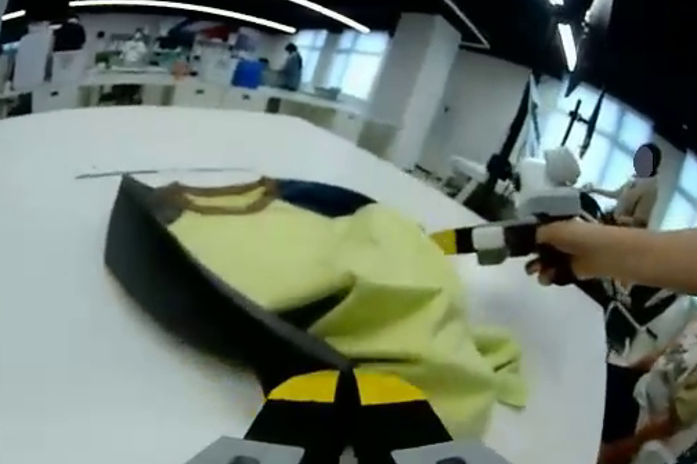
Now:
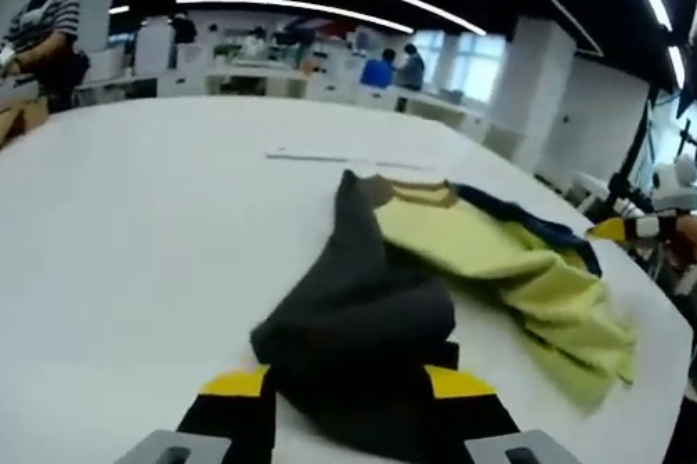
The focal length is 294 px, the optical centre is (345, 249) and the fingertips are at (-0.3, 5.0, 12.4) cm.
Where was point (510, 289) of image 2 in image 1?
[311, 322]
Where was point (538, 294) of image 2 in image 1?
[343, 327]
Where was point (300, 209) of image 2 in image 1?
[89, 231]
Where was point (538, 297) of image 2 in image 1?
[344, 330]
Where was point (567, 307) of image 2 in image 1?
[390, 339]
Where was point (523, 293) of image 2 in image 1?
[323, 327]
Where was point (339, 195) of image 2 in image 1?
[114, 214]
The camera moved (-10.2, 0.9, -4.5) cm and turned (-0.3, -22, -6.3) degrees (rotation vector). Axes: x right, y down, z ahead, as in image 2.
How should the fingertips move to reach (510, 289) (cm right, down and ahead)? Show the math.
Match in image 1: (311, 322)
Lens distortion: too large to triangulate
Estimated depth ≈ 21.8 cm
Right of the camera ≈ 14.0 cm
Down from the camera ≈ 3.4 cm
Offset = (right, down, depth) - fingertips = (14.0, 3.4, 21.8) - (-0.3, 5.0, 12.4) = (14.3, -1.6, 9.4) cm
Between the fingers? no
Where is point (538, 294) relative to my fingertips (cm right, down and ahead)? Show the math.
Match in image 1: (343, 327)
Lens distortion: too large to triangulate
Estimated depth ≈ 19.9 cm
Right of the camera ≈ 15.7 cm
Down from the camera ≈ 3.7 cm
Offset = (right, down, depth) - fingertips = (15.7, 3.7, 19.9) - (-0.3, 5.0, 12.4) = (16.0, -1.3, 7.5) cm
Between the fingers? no
